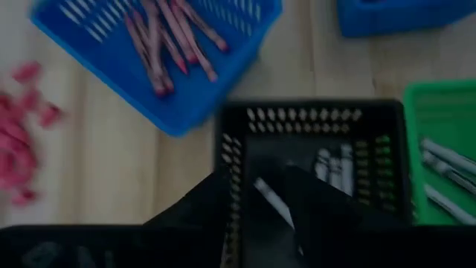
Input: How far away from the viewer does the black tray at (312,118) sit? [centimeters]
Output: 16.2 cm
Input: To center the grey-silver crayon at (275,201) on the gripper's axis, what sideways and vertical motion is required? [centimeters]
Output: 1.7 cm to the right, 5.4 cm down
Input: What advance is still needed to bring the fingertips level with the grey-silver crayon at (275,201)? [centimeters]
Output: 6.0 cm
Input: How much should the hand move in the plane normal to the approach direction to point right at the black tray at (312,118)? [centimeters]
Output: 3.9 cm to the right, 1.1 cm up
